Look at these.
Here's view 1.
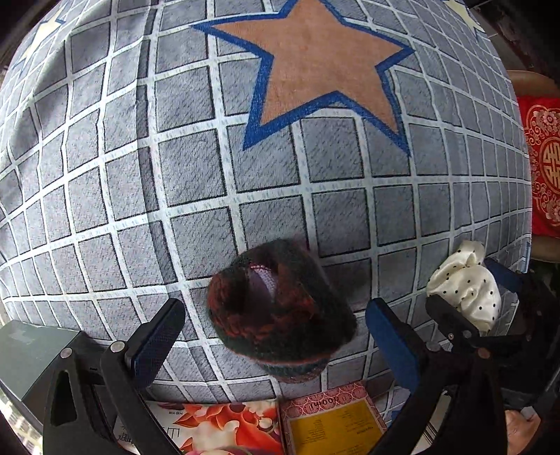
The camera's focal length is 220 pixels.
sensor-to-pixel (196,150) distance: 0.100 metres
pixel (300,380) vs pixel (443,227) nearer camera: Pixel (300,380)
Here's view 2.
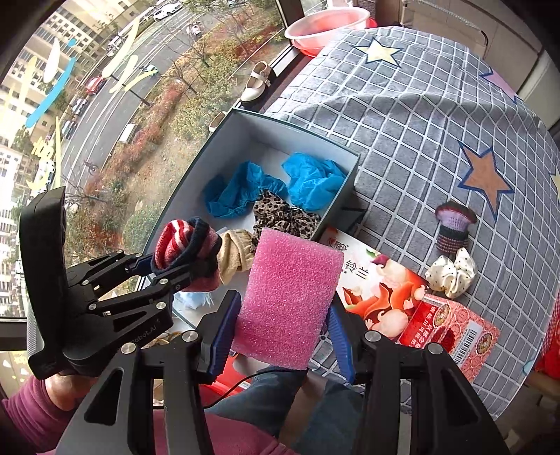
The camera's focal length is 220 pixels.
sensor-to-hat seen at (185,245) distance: 0.170 metres
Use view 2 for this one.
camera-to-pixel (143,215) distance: 1.356 metres
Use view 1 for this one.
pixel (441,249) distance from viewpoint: 0.131 metres
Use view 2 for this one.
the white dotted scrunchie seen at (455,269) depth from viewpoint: 0.212 metres
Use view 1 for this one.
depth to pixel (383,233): 0.123 metres
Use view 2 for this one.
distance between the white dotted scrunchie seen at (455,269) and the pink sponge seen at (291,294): 0.247 metres
